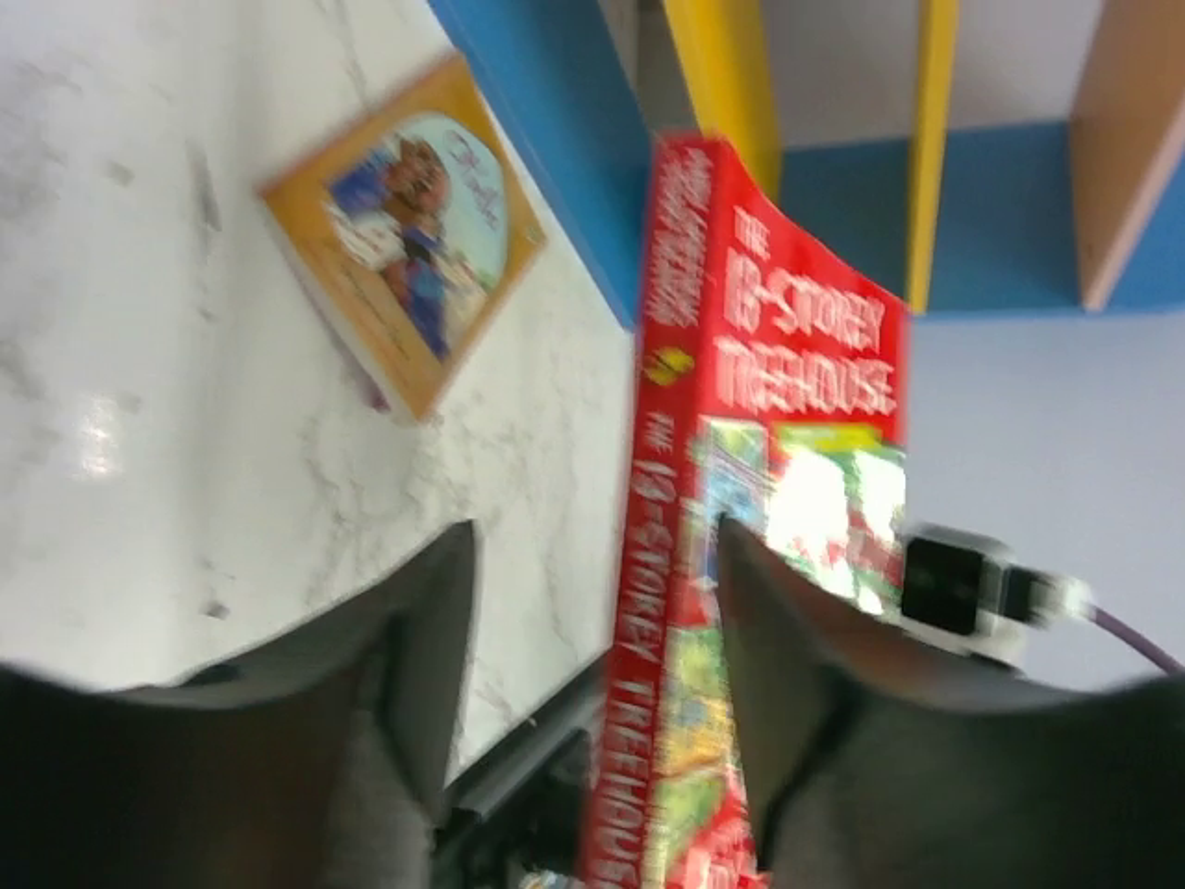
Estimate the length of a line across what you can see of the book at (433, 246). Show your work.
True span: about 12.6 cm
Endpoints: (350, 127), (486, 321)
Apparent span = sqrt((486 - 350)^2 + (321 - 127)^2) = 237 px
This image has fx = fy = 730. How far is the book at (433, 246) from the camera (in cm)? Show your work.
Depth = focal length * true span / apparent span = 730 * 12.6 / 237 = 38.8 cm
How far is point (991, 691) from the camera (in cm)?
6.1
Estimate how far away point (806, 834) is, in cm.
8.5
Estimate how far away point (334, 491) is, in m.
0.35
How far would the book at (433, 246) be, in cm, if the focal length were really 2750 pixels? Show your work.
Depth = focal length * true span / apparent span = 2750 * 12.6 / 237 = 146.2 cm
